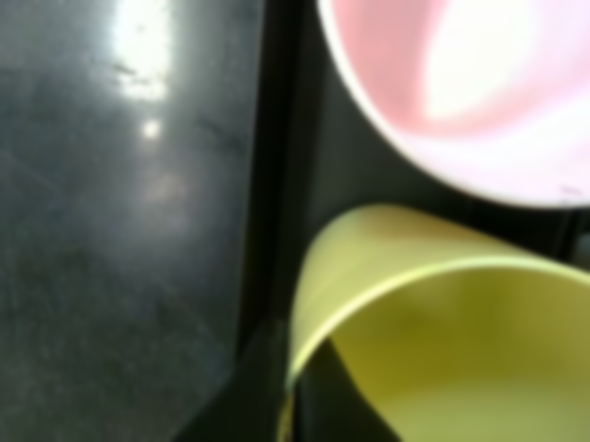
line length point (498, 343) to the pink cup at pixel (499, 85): 0.081 metres.
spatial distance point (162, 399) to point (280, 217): 0.103 metres.
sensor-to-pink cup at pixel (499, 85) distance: 0.131 metres.
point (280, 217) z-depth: 0.149 metres.
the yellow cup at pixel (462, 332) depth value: 0.136 metres.
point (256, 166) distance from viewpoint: 0.143 metres.
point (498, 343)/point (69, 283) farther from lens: Point (69, 283).
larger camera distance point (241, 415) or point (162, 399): Point (162, 399).
